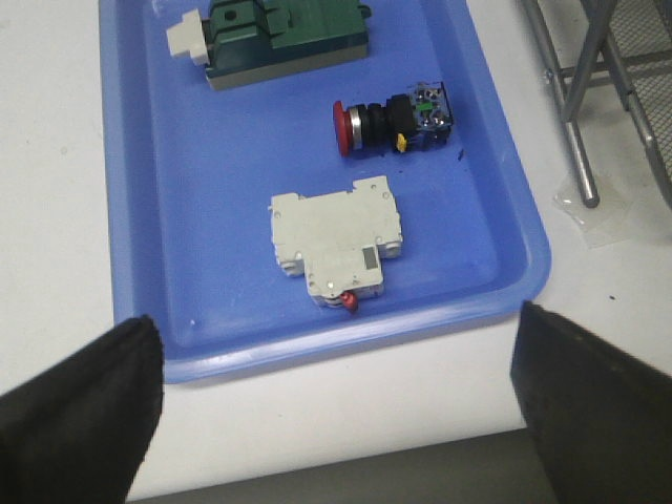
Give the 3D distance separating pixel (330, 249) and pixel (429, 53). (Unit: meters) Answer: 0.180
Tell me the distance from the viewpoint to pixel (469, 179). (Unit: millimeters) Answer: 350
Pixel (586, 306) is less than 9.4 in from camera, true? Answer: Nope
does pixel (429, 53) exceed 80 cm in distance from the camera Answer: Nope
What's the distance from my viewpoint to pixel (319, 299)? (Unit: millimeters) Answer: 309
